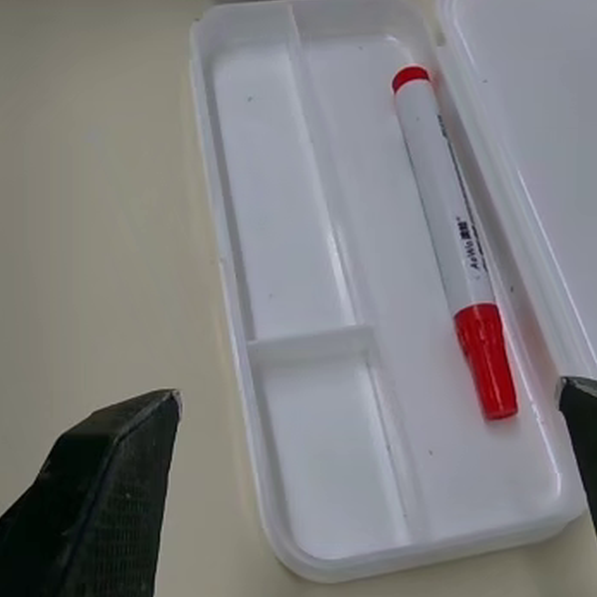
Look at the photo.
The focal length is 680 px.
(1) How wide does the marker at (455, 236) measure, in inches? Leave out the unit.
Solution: 0.5
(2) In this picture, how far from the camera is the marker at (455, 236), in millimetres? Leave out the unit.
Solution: 204
